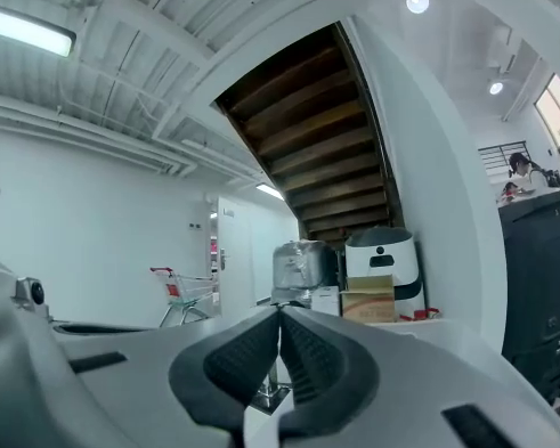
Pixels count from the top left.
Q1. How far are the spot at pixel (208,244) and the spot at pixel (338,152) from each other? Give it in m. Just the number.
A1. 2.27

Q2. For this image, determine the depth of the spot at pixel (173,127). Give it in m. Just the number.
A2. 1.56

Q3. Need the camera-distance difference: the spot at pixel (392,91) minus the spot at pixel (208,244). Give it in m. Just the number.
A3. -1.83

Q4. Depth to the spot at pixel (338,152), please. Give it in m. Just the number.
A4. 1.66

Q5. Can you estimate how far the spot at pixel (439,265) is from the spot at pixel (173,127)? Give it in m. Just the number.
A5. 2.53

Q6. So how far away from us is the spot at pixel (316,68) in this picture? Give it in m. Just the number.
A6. 1.11

